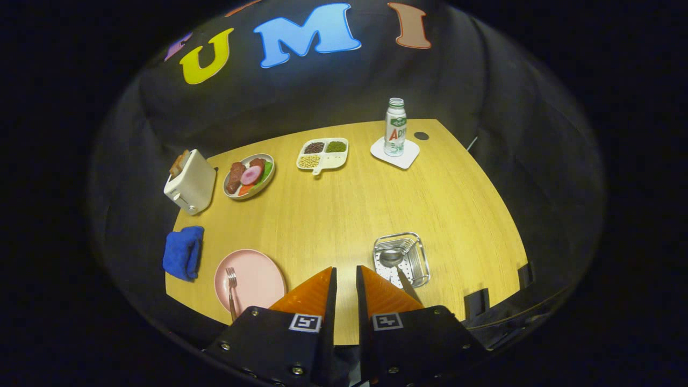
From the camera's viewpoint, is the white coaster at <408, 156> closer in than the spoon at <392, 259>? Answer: No.
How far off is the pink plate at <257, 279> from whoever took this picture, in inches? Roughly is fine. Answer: Depth: 12 in.
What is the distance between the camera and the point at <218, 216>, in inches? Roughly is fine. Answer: Roughly 17 in.
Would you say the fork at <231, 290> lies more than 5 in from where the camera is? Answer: Yes.
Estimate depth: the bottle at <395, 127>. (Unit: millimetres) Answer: That's 414 mm.
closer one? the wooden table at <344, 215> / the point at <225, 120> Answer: The wooden table at <344, 215> is closest.
